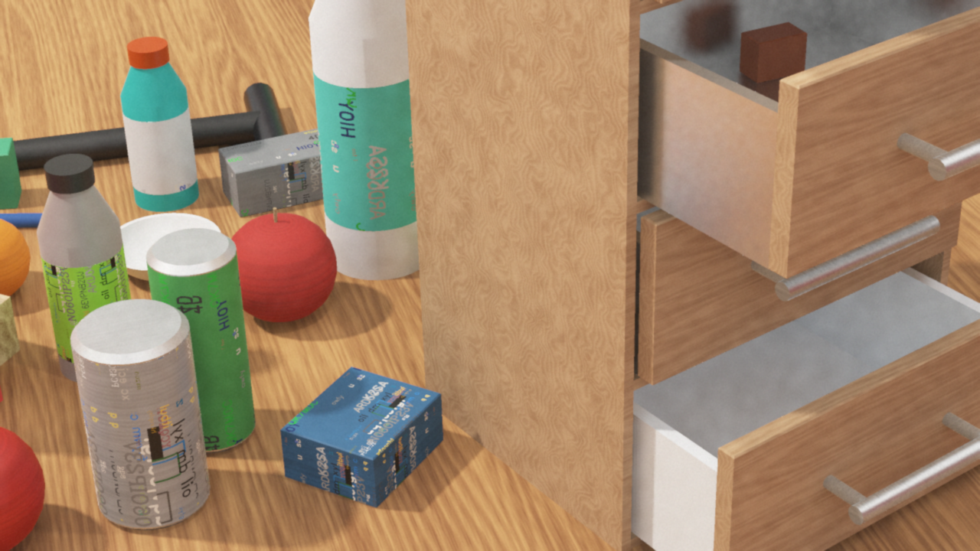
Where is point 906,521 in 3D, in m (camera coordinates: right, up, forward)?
(0.240, -0.142, 1.049)

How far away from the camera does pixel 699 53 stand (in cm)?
104.2

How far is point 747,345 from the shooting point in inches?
47.07

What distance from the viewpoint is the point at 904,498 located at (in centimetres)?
97.6

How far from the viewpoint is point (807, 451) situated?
3.170 feet

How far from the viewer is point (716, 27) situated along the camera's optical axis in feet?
3.42

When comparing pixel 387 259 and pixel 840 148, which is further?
pixel 387 259

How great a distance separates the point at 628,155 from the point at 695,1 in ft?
0.52

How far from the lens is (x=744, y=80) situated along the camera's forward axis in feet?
3.40

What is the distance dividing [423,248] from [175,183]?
0.35 meters

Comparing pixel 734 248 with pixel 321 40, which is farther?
pixel 321 40

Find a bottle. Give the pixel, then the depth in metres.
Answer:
[78, 250], 1.143 metres

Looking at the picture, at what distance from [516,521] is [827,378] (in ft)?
0.78

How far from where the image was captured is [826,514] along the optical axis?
3.287 feet

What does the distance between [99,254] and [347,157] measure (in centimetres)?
19.3

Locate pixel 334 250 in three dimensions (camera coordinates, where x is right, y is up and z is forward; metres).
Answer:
(-0.111, 0.018, 1.304)

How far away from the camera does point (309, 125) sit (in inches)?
59.81

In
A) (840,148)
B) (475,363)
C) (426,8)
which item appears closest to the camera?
(840,148)
